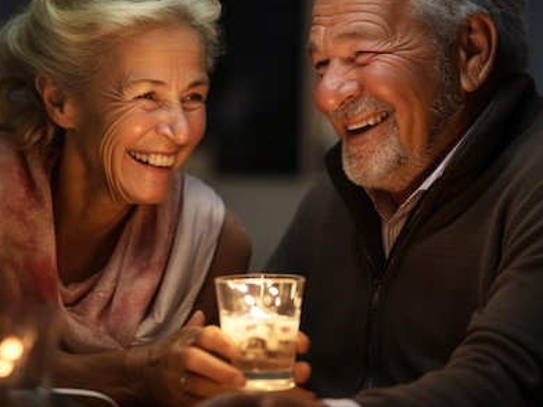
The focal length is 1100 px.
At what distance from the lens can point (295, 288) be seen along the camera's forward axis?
180cm

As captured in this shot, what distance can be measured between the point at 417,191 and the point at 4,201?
86 centimetres

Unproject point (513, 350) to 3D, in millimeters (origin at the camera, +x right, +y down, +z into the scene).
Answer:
(375, 229, 1739)

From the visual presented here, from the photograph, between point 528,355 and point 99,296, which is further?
point 99,296

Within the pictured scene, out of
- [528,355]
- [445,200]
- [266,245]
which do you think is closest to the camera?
[528,355]

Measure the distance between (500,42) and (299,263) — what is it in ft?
2.19

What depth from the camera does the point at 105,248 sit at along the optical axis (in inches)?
92.7

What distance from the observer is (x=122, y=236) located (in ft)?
7.63

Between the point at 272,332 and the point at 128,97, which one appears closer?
the point at 272,332

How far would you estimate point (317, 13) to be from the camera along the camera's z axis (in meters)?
2.35

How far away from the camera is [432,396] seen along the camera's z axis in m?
1.65

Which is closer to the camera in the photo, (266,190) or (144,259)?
(144,259)

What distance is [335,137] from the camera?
7.16 m

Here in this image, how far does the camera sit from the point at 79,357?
2.10 metres

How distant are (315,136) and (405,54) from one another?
16.6ft

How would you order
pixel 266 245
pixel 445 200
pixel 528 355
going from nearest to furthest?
pixel 528 355, pixel 445 200, pixel 266 245

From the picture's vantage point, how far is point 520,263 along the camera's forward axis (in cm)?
188

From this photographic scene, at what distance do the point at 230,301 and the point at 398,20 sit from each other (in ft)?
2.66

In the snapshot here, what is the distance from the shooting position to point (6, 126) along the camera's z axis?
2.39 m

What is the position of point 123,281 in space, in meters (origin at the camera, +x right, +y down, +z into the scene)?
(-0.30, 0.16, 2.26)

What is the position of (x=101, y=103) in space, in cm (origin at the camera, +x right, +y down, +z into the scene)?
(-35, -21, 228)

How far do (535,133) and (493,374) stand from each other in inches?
24.0

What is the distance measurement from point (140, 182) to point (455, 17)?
0.73m
